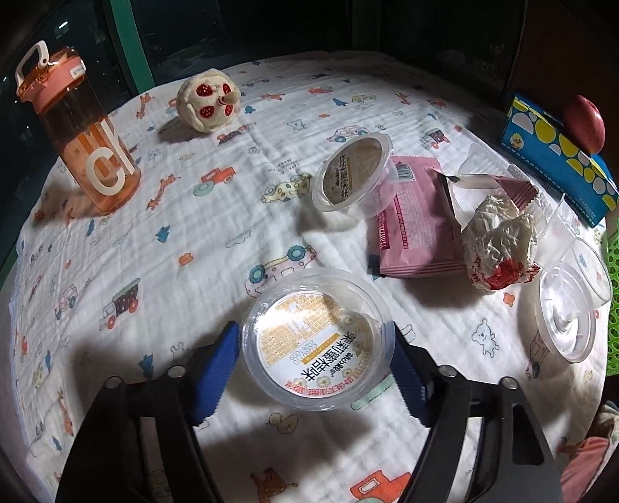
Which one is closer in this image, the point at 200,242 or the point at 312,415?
the point at 312,415

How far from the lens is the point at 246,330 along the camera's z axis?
108mm

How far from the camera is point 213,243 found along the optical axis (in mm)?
172

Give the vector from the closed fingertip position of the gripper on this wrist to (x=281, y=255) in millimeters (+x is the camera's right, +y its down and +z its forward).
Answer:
(-19, -40, 33)

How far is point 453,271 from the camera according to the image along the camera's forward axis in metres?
0.14

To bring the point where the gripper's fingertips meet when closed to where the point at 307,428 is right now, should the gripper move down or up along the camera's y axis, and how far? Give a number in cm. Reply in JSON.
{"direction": "down", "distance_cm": 5.6}

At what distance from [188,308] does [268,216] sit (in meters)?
0.09

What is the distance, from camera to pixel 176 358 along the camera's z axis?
0.13m

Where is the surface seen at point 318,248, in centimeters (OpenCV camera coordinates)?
(0.6, -1.0, 16.4)

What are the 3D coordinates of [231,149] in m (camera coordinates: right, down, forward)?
(-0.087, -0.128, 0.234)

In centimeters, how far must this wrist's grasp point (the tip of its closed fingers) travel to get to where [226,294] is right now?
6.0

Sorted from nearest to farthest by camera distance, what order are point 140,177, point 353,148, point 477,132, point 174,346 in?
point 174,346, point 353,148, point 140,177, point 477,132

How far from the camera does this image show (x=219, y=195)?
19.8 cm

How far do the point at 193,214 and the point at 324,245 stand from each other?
119 mm

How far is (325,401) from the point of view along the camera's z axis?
0.296 ft

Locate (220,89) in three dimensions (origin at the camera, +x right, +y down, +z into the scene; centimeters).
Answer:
(-10.6, -20.8, 21.4)

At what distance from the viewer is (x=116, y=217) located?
0.658ft

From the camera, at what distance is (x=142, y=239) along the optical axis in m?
0.18

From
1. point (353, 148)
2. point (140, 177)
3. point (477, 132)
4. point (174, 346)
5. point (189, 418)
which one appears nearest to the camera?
point (189, 418)

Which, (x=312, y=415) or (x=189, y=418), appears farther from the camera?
(x=312, y=415)

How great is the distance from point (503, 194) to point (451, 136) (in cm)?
19.3

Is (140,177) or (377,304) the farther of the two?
(140,177)

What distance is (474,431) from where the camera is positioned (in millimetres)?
93

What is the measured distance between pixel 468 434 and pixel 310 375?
11.3 centimetres

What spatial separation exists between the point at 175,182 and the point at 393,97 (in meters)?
0.34

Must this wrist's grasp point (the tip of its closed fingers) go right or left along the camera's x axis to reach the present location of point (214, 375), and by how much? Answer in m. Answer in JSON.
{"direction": "left", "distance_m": 0.036}

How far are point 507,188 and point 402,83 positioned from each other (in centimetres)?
39.2
